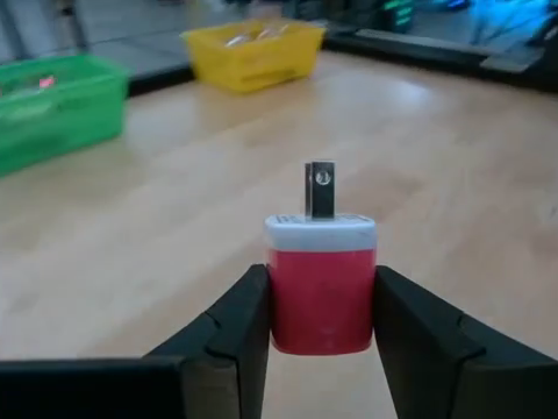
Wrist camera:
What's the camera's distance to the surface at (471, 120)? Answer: 372mm, roughly.
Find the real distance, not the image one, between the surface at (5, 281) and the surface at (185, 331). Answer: Straight line: 190mm.
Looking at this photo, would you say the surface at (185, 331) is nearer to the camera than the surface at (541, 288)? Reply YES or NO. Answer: YES.
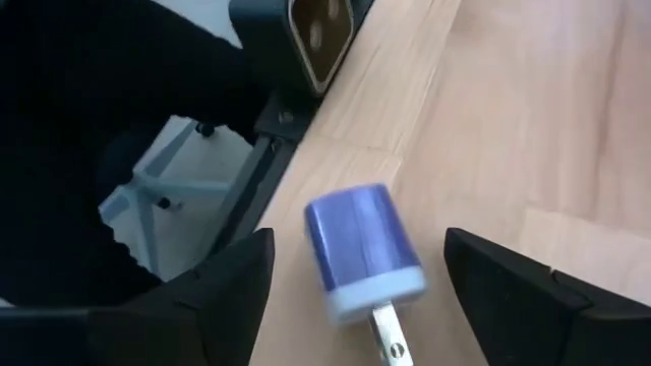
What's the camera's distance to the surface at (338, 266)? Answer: 89mm, roughly.
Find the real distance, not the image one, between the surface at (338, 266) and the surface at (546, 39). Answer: Straight line: 144mm.
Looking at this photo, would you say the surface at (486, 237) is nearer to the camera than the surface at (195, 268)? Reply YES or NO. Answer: NO.
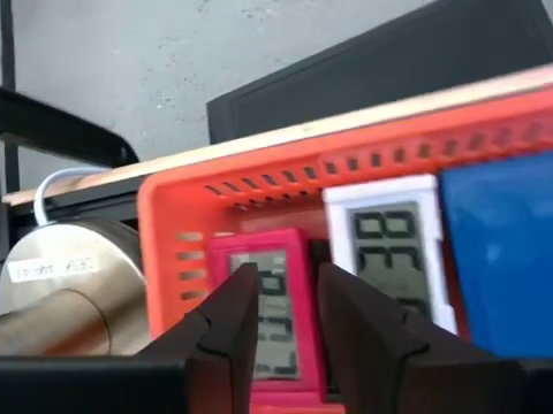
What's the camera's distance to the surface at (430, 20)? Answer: 471mm, roughly.
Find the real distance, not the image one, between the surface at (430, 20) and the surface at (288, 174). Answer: Straight line: 456mm.
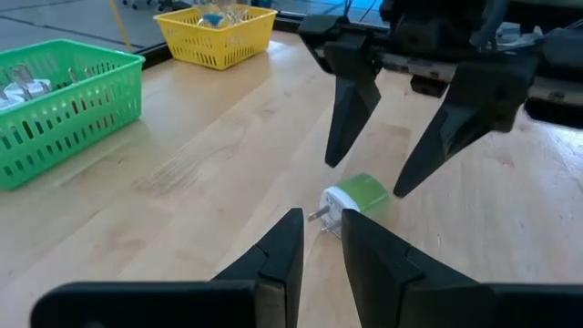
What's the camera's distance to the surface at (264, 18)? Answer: 436mm, roughly.
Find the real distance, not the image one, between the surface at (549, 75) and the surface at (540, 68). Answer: Straight line: 6mm.
